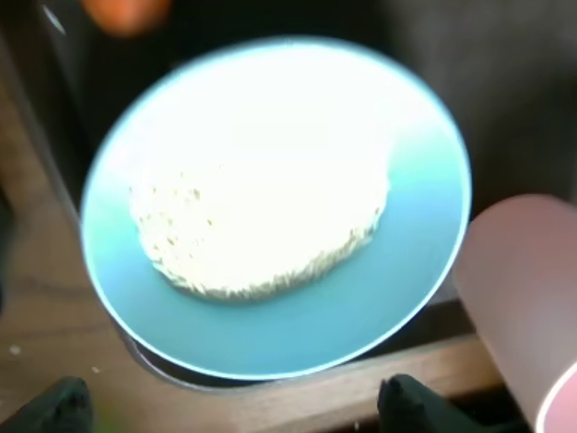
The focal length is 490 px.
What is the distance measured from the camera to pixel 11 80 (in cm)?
15.2

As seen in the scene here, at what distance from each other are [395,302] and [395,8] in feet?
0.334

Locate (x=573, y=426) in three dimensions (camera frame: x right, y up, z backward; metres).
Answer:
(0.102, -0.076, -0.185)

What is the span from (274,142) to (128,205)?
5.5 cm

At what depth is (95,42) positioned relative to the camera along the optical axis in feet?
0.507

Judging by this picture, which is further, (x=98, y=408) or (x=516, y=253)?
(x=98, y=408)

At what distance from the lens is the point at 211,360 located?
17.1 centimetres

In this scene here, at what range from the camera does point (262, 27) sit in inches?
6.48

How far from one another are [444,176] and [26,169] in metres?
0.145

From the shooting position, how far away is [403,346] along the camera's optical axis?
0.242m

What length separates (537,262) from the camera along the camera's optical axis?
0.598ft

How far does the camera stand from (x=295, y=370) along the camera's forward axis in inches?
6.88

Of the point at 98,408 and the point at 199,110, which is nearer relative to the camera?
the point at 199,110

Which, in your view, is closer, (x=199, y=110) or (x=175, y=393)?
(x=199, y=110)

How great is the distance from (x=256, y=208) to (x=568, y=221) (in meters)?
0.118

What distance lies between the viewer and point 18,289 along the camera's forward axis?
19.5 cm

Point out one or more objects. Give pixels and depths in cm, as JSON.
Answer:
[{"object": "blue bowl", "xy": [269, 203], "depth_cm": 18.3}]

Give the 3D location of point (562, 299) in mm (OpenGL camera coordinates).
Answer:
(87, -27, -165)
